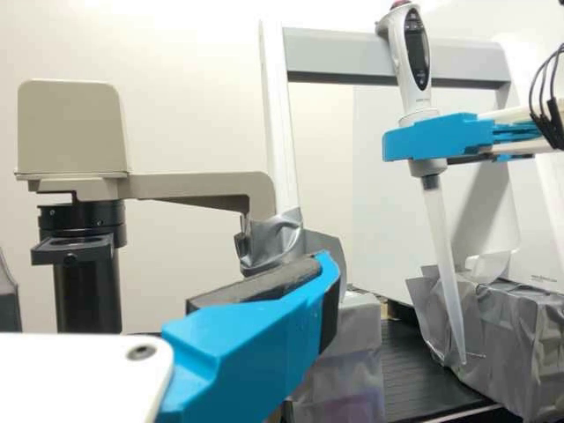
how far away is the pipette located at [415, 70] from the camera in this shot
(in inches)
approx. 14.7 in
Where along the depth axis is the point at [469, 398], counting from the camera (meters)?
approx. 0.409 m
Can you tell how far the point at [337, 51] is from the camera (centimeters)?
approx. 39.0 cm
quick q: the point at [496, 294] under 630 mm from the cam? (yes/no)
yes
